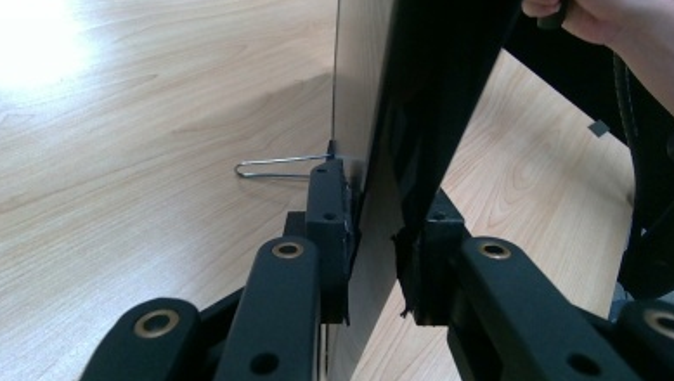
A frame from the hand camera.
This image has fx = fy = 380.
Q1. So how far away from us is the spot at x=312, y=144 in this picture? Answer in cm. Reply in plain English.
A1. The camera is 32.1 centimetres from the spot at x=312, y=144.

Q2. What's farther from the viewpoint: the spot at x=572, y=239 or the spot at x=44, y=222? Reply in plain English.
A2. The farther one is the spot at x=572, y=239.

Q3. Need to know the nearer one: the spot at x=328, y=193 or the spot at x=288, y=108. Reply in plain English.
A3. The nearer one is the spot at x=328, y=193.

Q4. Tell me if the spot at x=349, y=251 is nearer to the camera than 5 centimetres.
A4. Nope.

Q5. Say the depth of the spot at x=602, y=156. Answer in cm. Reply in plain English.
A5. It's about 50.4 centimetres away.

